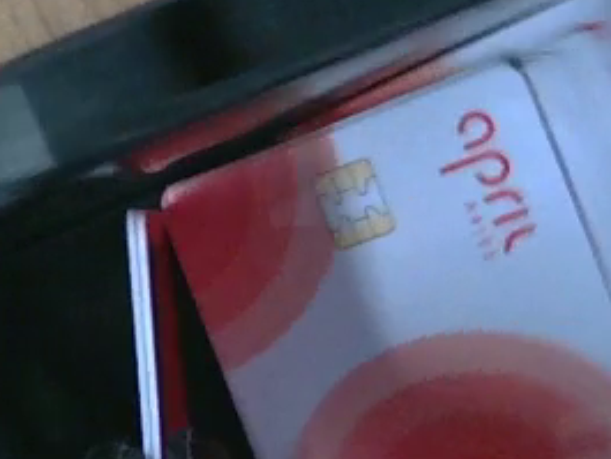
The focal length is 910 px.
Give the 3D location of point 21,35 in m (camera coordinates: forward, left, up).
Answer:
(0.137, 0.045, 0.031)

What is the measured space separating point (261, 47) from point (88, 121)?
14 mm

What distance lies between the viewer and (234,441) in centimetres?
12.7

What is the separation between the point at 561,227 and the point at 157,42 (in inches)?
3.21

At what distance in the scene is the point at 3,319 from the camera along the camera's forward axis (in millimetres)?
133

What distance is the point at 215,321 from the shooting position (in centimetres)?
12.6

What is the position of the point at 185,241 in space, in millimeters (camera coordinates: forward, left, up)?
(125, 17, -2)

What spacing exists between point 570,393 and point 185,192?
0.06m

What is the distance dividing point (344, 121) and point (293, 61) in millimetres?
60

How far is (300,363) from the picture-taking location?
0.13 metres

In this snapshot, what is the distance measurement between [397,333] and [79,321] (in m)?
0.05

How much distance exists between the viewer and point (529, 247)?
5.14 inches

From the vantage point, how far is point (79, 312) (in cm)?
13.6

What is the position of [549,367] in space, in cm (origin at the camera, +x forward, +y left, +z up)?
(13.2, -3.3, -1.9)

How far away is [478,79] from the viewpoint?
128 mm

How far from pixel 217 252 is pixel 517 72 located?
0.05 m

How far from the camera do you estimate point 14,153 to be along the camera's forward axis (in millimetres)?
63

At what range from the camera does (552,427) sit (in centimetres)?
13.3
